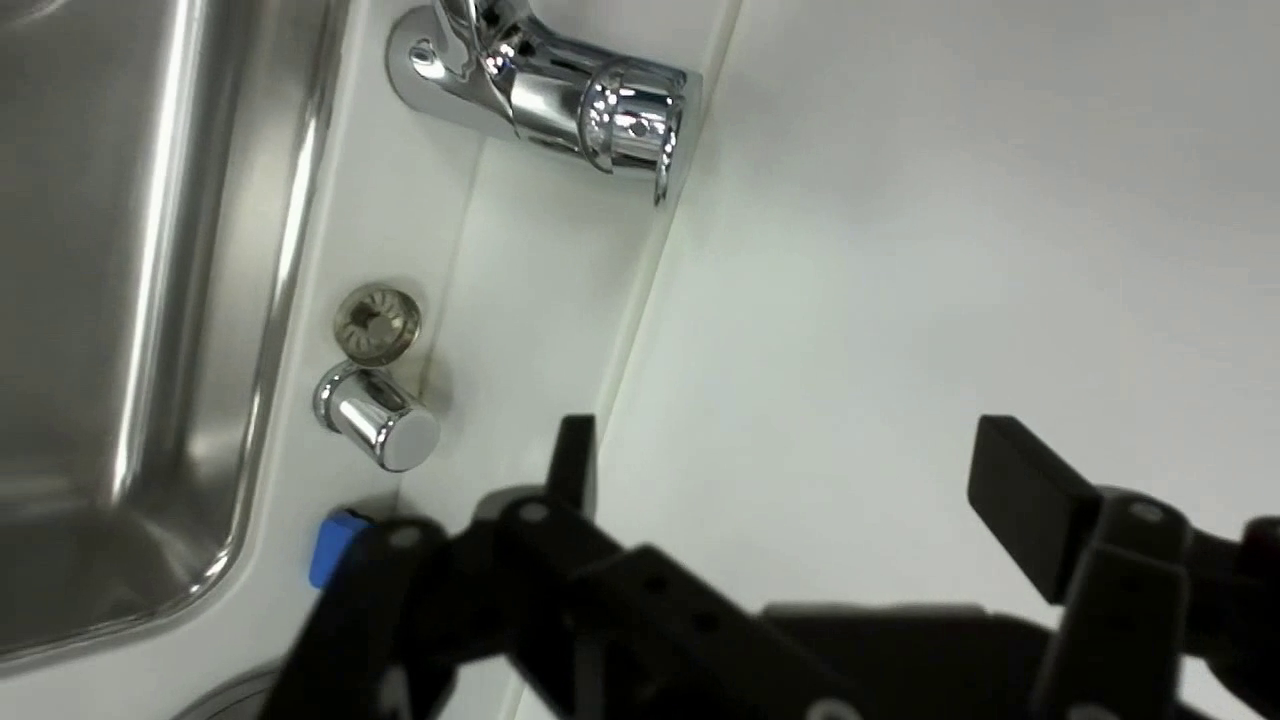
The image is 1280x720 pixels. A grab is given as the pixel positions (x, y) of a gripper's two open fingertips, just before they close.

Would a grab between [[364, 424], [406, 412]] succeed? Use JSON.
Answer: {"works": false, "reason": "too_narrow"}

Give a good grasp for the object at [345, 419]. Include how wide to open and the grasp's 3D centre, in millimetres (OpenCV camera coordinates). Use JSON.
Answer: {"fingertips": [[331, 435], [435, 402]], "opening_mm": 67, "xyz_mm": [-162, 35, 459]}

